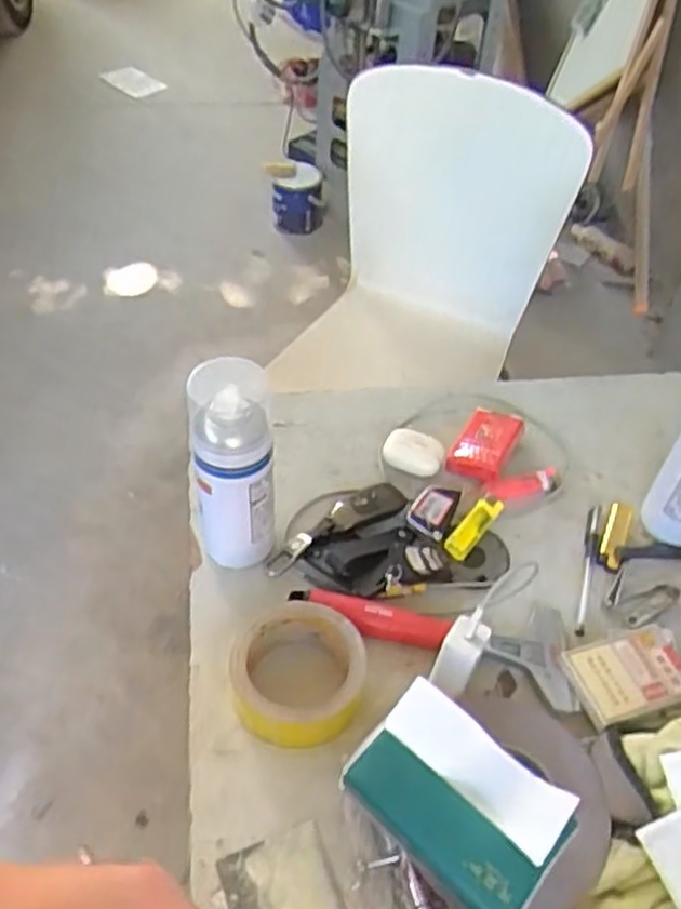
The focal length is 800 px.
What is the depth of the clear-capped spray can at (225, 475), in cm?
67.3
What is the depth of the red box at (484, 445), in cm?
82.7
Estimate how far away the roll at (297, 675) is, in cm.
63.3
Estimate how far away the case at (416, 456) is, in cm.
81.8
